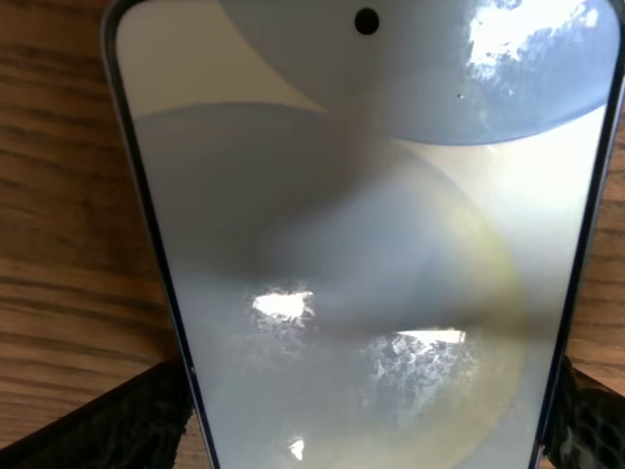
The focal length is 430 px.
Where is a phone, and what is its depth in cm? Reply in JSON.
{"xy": [370, 137], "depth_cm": 6.4}
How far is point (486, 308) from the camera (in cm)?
7.6
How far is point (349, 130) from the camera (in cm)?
6.4
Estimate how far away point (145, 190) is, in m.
0.07
